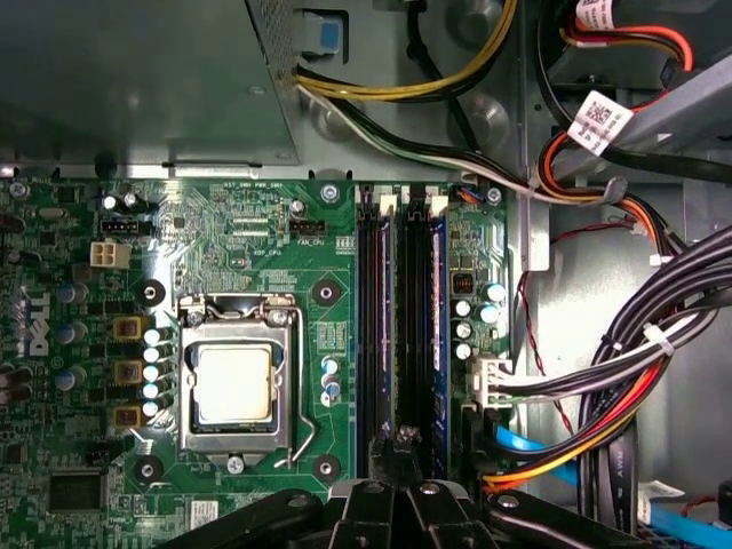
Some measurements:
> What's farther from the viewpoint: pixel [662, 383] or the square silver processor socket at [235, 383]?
pixel [662, 383]
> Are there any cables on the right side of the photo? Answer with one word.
Yes
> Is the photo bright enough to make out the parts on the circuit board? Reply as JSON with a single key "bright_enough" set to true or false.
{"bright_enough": true}
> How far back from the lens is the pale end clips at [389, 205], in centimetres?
17.7 cm
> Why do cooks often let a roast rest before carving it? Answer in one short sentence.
Resting helps the meat keep more of its juices when it is cut.
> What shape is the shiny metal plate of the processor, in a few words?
Roughly square with rounded corners
